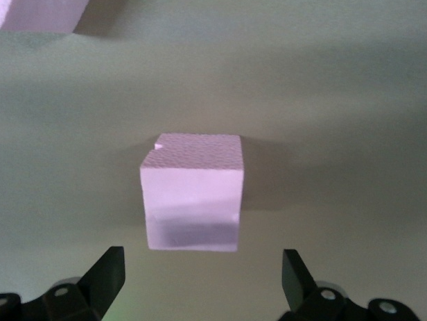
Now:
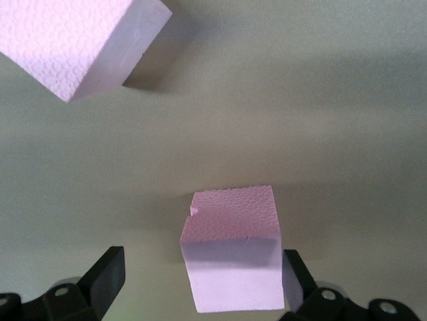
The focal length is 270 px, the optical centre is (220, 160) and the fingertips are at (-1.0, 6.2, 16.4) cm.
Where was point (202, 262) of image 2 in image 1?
[160, 193]
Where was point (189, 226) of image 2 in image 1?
[152, 156]
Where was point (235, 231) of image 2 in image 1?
[199, 165]
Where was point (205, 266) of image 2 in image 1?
[163, 197]
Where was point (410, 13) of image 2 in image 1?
out of view
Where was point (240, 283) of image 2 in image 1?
[196, 218]
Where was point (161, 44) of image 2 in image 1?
out of view
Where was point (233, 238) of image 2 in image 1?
[195, 171]
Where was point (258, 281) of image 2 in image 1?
[215, 218]
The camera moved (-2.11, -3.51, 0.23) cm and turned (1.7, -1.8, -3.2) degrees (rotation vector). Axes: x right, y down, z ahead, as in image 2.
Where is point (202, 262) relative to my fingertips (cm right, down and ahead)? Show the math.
Match in image 1: (160, 193)
Lens distortion: small
Corrected for the turn = (160, 193) rotated by (-1.7, 1.8, 3.2) degrees = (167, 198)
Disparity in y = 198 - 262 = -64 px
Pixels from centre = 198 - 160 = 38 px
Depth = (focal length × move down - pixels from centre × move ahead) / disparity = (270 × (-3.51) - 38 × 0.23) / (-64) = (-947.7 - 8.74) / (-64) = -956.44 / (-64) = 14.9 cm
Right of the camera = (x - centre x) × depth / focal length = (202 - 220) × 14.9 / 270 = -1.0 cm
Down from the camera = (y - centre y) × depth / focal length = (262 - 160) × 14.9 / 270 = 5.6 cm
From the fingertips = (right, down, depth) - fingertips = (-1.0, 5.6, 14.9) - (-1.0, 6.2, 16.4) = (0.0, -0.6, -1.5) cm
Between the fingers? yes
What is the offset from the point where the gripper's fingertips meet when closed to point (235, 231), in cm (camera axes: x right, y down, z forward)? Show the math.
Match in image 1: (199, 165)
Lens distortion: small
Corrected for the turn = (199, 165) rotated by (-1.7, 1.8, 3.2) degrees = (207, 172)
Disparity in y = 172 - 231 = -59 px
Pixels from centre = 172 - 160 = 12 px
Depth = (focal length × move down - pixels from centre × move ahead) / disparity = (270 × (-3.51) - 12 × 0.23) / (-59) = (-947.7 - 2.76) / (-59) = -950.46 / (-59) = 16.1 cm
Right of the camera = (x - centre x) × depth / focal length = (235 - 220) × 16.1 / 270 = 0.9 cm
Down from the camera = (y - centre y) × depth / focal length = (231 - 160) × 16.1 / 270 = 4.2 cm
From the fingertips = (right, down, depth) - fingertips = (0.9, 4.2, 16.1) - (-1.0, 6.2, 16.4) = (1.9, -2.0, -0.3) cm
Between the fingers? no
